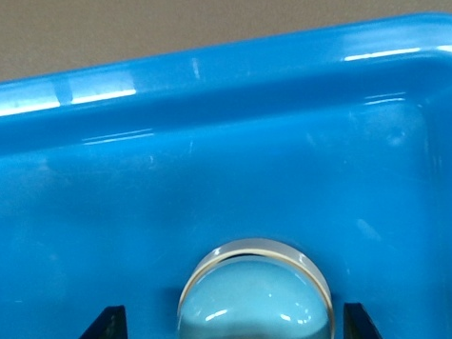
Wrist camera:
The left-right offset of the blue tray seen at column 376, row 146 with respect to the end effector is 57 millimetres right.
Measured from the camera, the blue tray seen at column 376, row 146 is 146 millimetres away.
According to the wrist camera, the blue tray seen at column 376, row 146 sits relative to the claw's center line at 73 millimetres up.
